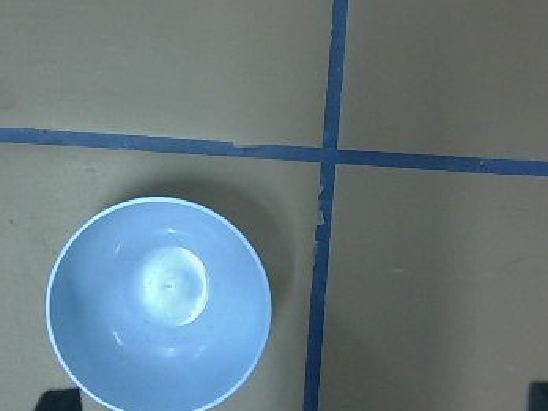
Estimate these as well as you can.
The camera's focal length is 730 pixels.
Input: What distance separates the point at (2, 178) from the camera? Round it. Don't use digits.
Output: Nineteen inches
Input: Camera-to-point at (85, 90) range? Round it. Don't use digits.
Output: Nineteen inches
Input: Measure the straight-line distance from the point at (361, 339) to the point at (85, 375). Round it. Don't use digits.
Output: Seven inches
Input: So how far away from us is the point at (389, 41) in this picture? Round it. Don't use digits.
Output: Nineteen inches
